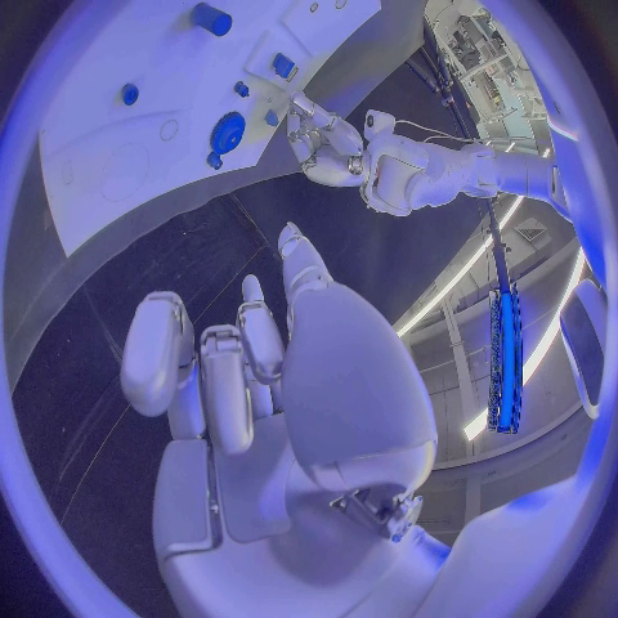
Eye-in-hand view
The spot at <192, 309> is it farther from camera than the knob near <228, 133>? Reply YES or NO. YES
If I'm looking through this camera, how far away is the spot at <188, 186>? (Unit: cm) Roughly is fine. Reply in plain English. In camera coordinates, the spot at <188, 186> has a depth of 24 centimetres.
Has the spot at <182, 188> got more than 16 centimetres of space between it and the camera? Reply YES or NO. YES
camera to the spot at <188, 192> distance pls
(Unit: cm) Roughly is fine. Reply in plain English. From the viewpoint of this photo, the spot at <188, 192> is 25 centimetres away.
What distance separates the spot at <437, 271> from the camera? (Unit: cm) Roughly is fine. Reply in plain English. The camera sees the spot at <437, 271> at a depth of 104 centimetres.
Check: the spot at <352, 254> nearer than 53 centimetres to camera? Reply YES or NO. NO
